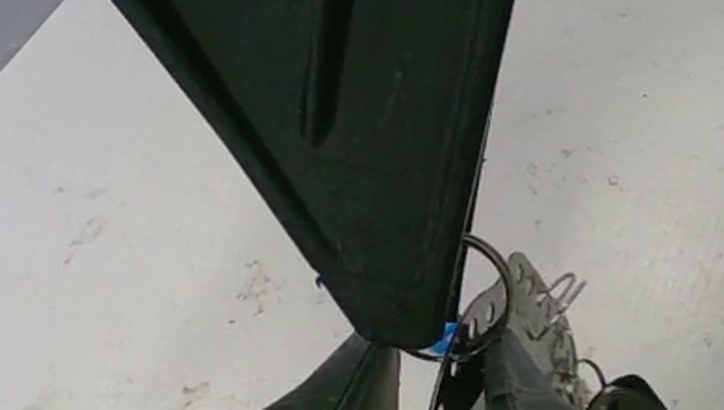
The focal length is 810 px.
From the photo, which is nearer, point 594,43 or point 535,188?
point 535,188

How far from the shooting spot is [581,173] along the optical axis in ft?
1.409

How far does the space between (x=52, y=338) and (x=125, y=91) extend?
0.208 metres

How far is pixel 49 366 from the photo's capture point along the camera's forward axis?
48.4 cm

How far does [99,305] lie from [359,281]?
0.415m

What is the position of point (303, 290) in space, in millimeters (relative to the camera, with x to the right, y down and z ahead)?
(-31, 47, 450)

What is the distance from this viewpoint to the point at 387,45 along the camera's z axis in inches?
4.09

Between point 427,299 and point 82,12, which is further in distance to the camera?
point 82,12

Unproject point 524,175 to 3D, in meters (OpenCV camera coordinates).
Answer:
(0.091, -0.017, 0.443)

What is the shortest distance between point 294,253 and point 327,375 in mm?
357

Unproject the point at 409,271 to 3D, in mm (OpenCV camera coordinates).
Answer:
(7, 10, 115)

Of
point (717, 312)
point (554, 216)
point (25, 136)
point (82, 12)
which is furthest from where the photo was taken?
point (82, 12)

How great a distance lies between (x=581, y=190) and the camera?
1.387ft

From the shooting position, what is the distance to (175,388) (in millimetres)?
441

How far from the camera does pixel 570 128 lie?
0.452 meters

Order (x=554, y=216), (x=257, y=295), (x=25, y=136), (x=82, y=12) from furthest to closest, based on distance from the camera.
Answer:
(x=82, y=12)
(x=25, y=136)
(x=257, y=295)
(x=554, y=216)

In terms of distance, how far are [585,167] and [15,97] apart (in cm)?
46.6

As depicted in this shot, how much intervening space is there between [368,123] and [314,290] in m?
0.345

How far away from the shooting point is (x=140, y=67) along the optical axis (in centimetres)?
63.9

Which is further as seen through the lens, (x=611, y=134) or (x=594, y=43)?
(x=594, y=43)

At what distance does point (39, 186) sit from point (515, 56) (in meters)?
0.341

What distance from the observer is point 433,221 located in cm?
11.2

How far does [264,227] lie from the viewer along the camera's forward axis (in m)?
0.490
